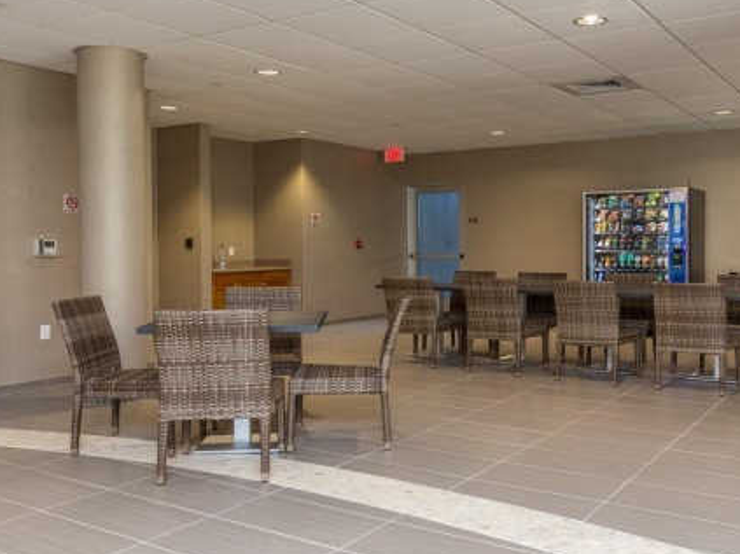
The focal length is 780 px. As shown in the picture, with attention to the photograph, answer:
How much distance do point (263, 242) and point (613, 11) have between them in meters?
7.26

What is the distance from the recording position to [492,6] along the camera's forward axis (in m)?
4.93

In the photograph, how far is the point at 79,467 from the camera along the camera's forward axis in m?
4.26

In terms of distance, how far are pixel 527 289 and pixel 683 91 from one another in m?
2.58

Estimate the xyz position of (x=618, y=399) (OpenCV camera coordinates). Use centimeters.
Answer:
(190, 93, 582)

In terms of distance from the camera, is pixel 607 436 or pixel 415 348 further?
pixel 415 348

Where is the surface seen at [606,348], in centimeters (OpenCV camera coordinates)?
(216, 65, 695)

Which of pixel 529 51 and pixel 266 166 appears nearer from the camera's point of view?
pixel 529 51

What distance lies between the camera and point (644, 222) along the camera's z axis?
10.2 metres

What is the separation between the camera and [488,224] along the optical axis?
12049mm

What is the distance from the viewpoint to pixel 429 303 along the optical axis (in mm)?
7426

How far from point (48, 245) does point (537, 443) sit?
4405 mm

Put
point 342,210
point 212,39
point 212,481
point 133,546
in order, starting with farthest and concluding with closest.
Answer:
1. point 342,210
2. point 212,39
3. point 212,481
4. point 133,546

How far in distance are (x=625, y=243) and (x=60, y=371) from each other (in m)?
7.21

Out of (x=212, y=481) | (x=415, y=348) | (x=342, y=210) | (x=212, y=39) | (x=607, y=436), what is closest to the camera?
(x=212, y=481)

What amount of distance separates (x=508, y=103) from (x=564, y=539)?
6.07 m

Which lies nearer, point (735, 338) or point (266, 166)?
point (735, 338)

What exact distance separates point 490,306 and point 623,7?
2921mm

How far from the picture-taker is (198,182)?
9888mm

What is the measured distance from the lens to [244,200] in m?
11.4

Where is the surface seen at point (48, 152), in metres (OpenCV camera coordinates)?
(-2.69, -1.05, 6.72)

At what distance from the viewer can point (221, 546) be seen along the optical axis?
3.07 meters

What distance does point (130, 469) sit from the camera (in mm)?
4214
